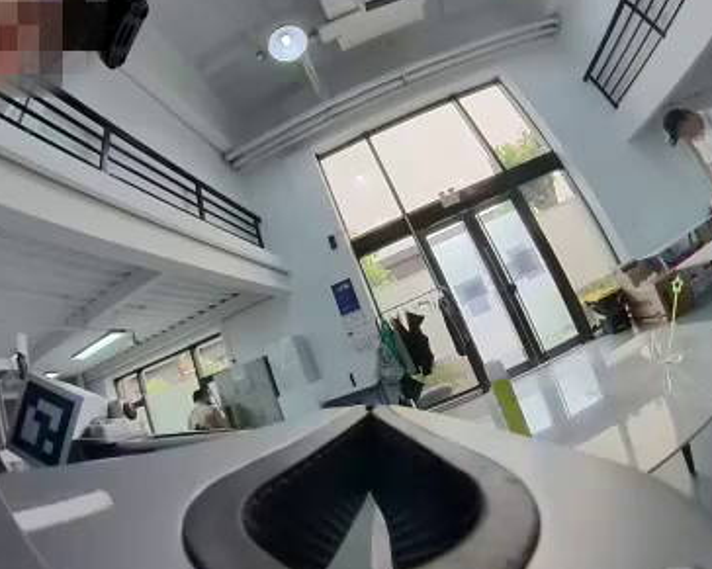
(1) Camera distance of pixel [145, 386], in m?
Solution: It's roughly 4.884 m from the lens.
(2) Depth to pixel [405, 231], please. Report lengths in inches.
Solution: Looks like 160.6 in.
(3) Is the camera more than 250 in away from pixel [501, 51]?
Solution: no
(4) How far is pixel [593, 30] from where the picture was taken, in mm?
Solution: Around 2641 mm.
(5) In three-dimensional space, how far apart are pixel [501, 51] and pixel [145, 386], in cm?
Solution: Around 877.1 cm.
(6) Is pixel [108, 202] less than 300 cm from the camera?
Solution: yes
